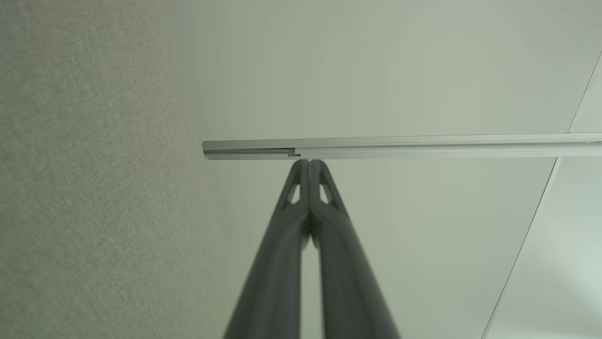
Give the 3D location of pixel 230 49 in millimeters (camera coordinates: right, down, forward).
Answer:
(-147, -253, 566)

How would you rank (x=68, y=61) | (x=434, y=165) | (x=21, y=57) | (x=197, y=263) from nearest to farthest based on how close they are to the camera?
(x=21, y=57)
(x=68, y=61)
(x=197, y=263)
(x=434, y=165)

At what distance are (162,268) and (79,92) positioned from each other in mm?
183

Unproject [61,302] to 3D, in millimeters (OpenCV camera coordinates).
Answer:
(-148, 82, 177)

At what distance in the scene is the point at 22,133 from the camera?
15.1cm

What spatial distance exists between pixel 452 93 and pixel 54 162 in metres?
0.649

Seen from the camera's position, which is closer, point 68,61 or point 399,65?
point 68,61

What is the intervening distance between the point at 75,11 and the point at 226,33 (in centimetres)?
40.7

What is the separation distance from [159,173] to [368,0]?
48.0cm

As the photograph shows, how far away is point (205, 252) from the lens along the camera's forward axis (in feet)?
1.350

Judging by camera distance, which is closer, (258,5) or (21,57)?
(21,57)

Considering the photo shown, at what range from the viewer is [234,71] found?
0.589 meters

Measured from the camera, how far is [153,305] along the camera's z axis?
0.272 metres

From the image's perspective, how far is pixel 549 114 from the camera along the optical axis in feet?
1.922

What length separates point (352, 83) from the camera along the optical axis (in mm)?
580

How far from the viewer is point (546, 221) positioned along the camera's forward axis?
2.410 ft

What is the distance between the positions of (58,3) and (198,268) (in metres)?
0.318

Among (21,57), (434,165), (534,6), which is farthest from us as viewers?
(434,165)

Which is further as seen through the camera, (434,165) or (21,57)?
(434,165)

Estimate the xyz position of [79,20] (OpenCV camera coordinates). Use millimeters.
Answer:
(-156, -104, 186)

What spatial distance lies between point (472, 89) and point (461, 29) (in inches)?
5.13

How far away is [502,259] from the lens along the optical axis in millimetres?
808

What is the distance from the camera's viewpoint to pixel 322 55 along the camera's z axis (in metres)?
0.556
